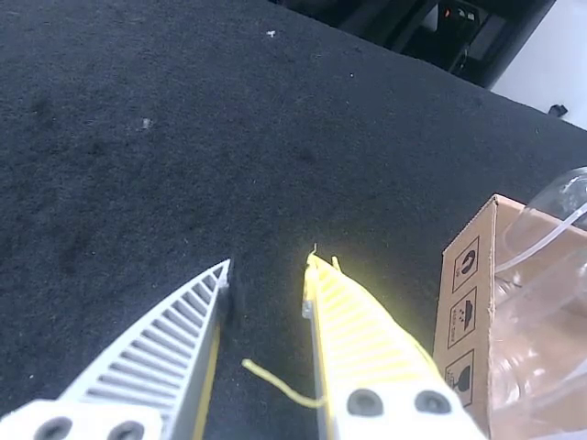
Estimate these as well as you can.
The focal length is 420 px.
what depth is the spot at pixel (355, 370) at
(in centimetres) Roughly is fine. Format: JSON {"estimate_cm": 8}
Tell me by how much the spot at pixel (146, 110) is farther from the camera than the spot at pixel (85, 197). (in centimetres) Roughly is fine. Format: JSON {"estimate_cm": 5}
Range to the spot at pixel (363, 156), in centimetres? Roughly is fine. Format: JSON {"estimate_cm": 29}
What's nearer the camera in this picture, the spot at pixel (414, 130) or the spot at pixel (81, 135)? Format: JSON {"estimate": "spot at pixel (81, 135)"}
From where this photo was taken, how far away is the spot at pixel (526, 236), in centimetres? Roughly is fine. Format: JSON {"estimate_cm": 19}
I'd like to know the distance between the spot at pixel (355, 370) and the spot at pixel (526, 236). (in centimetres) Roughly is fine. Format: JSON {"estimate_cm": 14}
